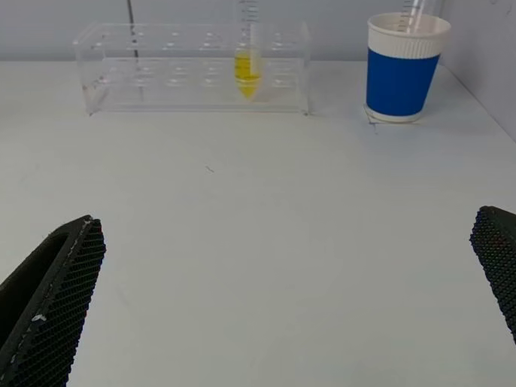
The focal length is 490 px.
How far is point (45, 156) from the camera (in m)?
0.449
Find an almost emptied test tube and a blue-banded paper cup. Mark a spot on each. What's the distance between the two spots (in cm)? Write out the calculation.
Almost emptied test tube: at (248, 74), depth ≈ 50.3 cm
Blue-banded paper cup: at (405, 51), depth ≈ 45.0 cm
Offset across the image ≈ 14.5 cm
Depth offset = 50.3 − 45.0 = 5.3 cm
Total distance = √(offset across the image² + depth offset²) = √(14.5² + 5.3²) = 15.4 cm
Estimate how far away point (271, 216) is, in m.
0.375
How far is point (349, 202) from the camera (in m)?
0.390
